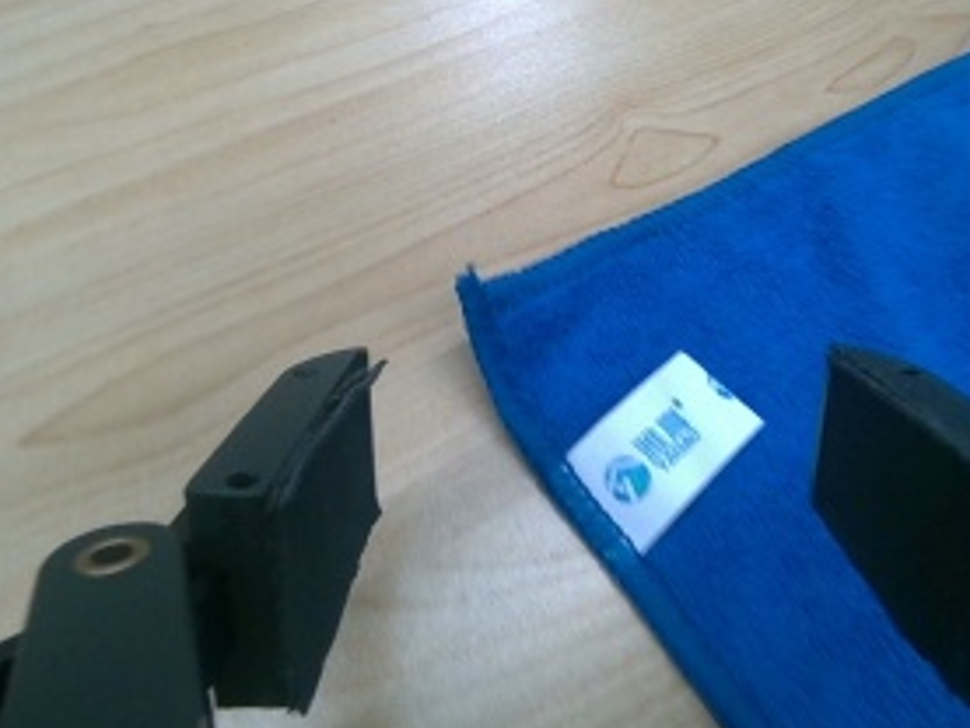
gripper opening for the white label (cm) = 2
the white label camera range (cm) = 14
